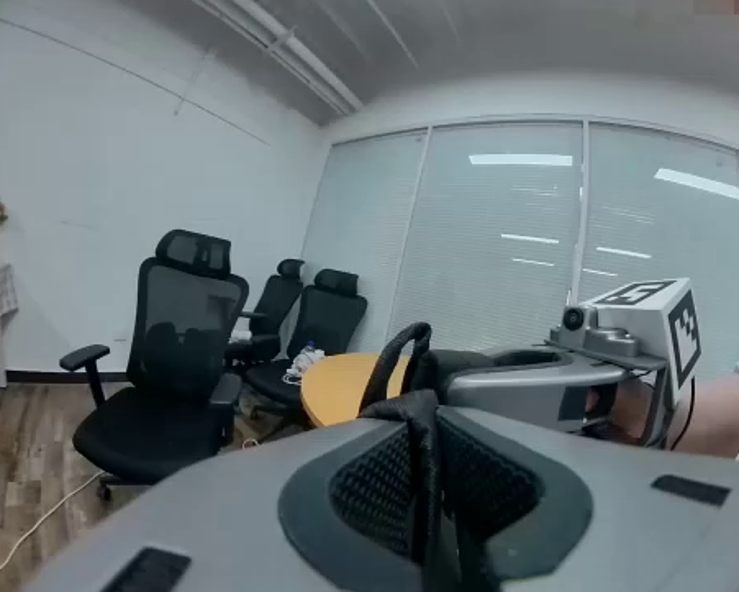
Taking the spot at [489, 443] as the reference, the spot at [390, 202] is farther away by 1.73m.
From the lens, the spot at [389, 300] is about 1.71m away.
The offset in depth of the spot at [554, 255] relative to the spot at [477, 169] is -0.32m.
